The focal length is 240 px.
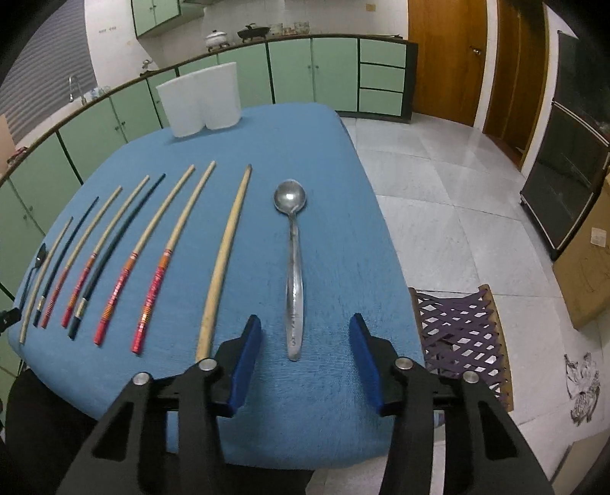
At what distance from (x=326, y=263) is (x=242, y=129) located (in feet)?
1.031

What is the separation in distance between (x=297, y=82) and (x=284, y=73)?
0.456 feet

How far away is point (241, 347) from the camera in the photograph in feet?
0.286

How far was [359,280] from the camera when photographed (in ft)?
0.491

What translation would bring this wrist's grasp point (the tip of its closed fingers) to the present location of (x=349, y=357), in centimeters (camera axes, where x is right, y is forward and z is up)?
(2.3, -1.0, -1.7)

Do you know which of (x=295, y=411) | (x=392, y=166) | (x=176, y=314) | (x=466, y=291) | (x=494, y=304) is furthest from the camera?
(x=392, y=166)

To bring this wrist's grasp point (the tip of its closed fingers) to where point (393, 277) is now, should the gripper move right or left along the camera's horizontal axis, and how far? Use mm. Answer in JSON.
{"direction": "right", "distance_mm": 58}

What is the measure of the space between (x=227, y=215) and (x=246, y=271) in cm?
6.8

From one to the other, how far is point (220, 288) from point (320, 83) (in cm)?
207.3

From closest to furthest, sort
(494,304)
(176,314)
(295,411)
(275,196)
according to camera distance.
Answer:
(295,411) → (176,314) → (275,196) → (494,304)

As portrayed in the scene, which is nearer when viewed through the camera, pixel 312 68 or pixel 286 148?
pixel 286 148

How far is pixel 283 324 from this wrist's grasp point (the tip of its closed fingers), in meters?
0.015

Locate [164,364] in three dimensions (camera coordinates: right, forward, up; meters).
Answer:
(-0.089, 0.118, -0.066)

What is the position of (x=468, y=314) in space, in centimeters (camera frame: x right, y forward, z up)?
(33.9, 39.2, -11.5)

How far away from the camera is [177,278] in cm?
15.8

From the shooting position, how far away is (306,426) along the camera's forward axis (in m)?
0.097

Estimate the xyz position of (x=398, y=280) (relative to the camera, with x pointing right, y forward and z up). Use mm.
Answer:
(63, 148, -14)

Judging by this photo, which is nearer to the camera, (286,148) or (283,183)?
(283,183)

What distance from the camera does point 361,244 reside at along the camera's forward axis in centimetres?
16.8

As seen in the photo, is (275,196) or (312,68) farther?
(312,68)

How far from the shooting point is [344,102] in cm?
167.7

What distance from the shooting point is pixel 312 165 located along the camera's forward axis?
0.797 feet

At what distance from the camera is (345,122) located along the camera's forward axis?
1678 millimetres

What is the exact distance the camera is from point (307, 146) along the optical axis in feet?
0.903

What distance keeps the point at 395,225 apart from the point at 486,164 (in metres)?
1.229

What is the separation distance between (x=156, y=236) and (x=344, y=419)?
21.4 cm

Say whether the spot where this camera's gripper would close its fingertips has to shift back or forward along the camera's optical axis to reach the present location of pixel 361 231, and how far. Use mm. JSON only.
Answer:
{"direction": "forward", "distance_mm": 47}
